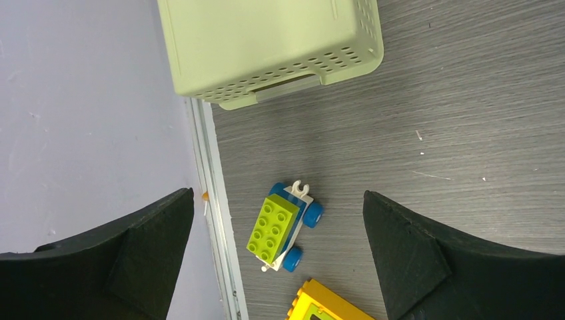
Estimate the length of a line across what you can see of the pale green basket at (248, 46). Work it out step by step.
Physical span ≈ 21.3 cm
Edge pixels: (168, 54), (382, 54)
Span in the image = 382 - 168 = 214 px
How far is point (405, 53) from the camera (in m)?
0.27
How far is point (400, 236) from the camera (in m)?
0.10
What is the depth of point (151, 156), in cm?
39.5
